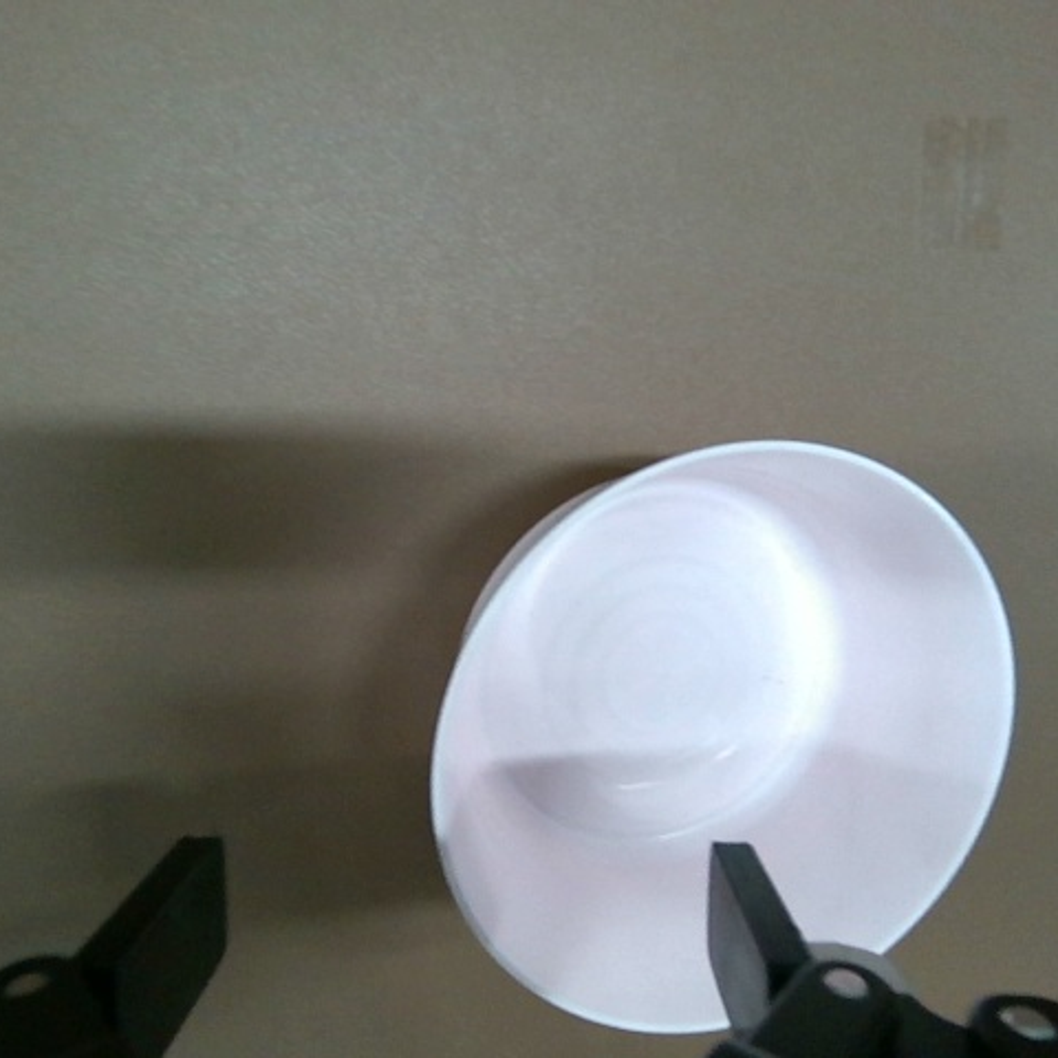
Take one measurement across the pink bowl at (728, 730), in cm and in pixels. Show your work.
True size ~ 11.9 cm
Edges: (444, 861), (1000, 598)
Apparent size = sqrt((1000 - 444)**2 + (861 - 598)**2) = 615 px
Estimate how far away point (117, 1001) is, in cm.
11.3
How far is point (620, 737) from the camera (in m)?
0.205
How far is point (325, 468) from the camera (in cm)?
17.8
